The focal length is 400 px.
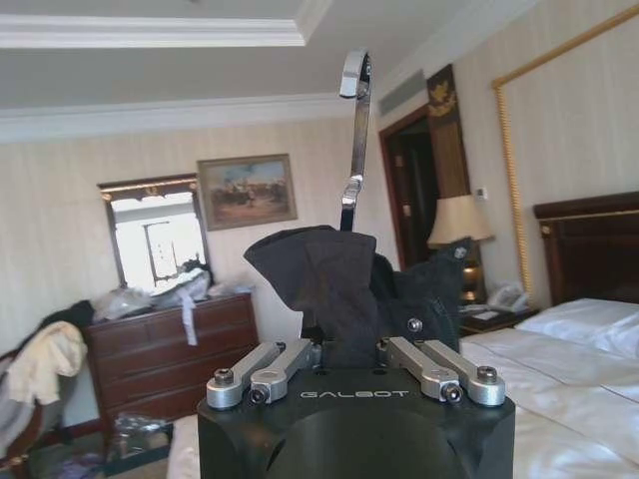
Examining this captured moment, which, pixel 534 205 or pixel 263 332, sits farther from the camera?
pixel 263 332

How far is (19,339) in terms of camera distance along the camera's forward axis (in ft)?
9.626

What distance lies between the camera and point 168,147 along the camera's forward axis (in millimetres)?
3320

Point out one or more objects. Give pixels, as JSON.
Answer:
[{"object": "clothes hanger", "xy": [359, 140]}]

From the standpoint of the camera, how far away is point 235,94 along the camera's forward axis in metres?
3.396

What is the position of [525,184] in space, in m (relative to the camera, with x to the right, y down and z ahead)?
(1.251, -0.373, 2.401)

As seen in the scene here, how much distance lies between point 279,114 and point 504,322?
261.7 cm

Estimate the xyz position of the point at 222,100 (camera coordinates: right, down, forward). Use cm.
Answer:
(-87.4, -127.1, 344.2)

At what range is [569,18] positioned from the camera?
198.3cm

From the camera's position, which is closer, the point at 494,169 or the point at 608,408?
the point at 608,408

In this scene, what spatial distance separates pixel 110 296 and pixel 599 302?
3009 mm

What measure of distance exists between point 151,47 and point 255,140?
4.290 ft

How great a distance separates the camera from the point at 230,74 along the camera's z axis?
2.953 meters

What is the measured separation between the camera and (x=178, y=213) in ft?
10.789

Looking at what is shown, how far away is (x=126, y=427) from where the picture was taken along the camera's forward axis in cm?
268.0

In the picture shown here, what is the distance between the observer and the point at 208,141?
11.254 ft

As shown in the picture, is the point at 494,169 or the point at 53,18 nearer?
the point at 53,18

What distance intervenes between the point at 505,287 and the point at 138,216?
109.79 inches
